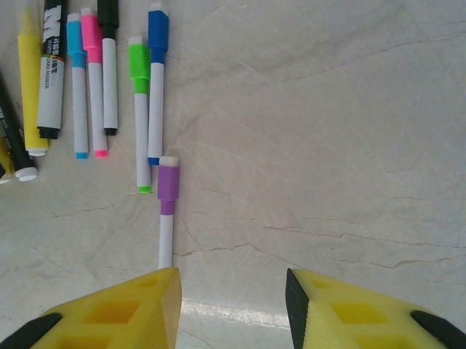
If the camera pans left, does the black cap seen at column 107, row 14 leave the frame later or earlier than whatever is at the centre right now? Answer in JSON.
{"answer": "later"}

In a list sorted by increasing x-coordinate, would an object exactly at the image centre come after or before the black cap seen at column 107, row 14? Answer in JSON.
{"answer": "after"}

